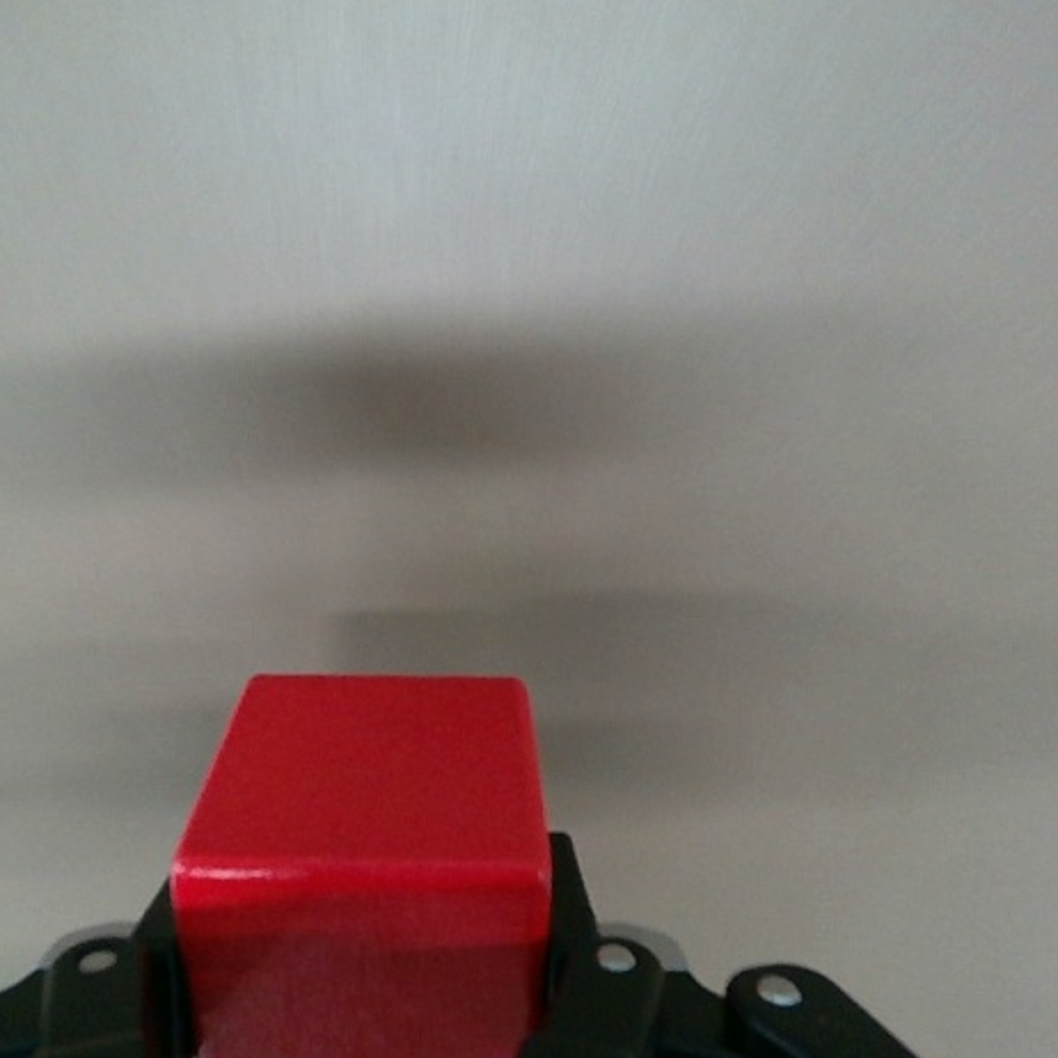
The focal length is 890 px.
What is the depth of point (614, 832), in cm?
21.9
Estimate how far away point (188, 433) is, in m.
0.186
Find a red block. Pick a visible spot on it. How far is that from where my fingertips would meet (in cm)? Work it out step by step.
Where the fingertips would meet: pixel (379, 879), depth: about 16.4 cm
Red block: pixel (365, 855), depth: about 11.2 cm
Ahead = object depth - fingertip depth = 11.2 - 16.4 = -5.2 cm
Right of the fingertips: about 0.1 cm
Down from the fingertips: about -2.3 cm
Straight-line distance = sqrt(ahead^2 + right^2 + down^2) = sqrt((-5.2)^2 + 0.1^2 + (-2.3)^2) = 5.7 cm
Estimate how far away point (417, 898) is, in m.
0.110
